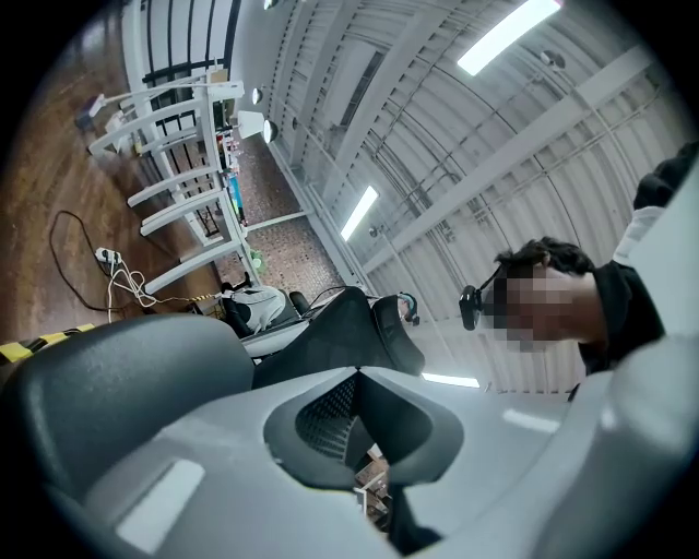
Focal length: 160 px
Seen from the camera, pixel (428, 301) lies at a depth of 2.65 m.
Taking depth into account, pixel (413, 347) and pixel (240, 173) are 5.20 m apart.
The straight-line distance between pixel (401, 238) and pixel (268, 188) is 3.51 m.
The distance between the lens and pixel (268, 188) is 3.48 m.
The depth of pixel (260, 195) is 3.34 m.
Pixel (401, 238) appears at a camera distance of 2.19 m.
